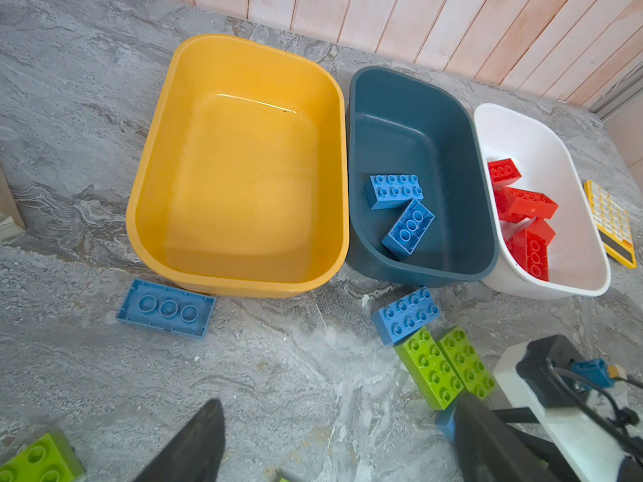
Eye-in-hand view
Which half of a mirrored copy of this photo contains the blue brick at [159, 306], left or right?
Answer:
right
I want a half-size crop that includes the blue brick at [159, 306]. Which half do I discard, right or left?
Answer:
right
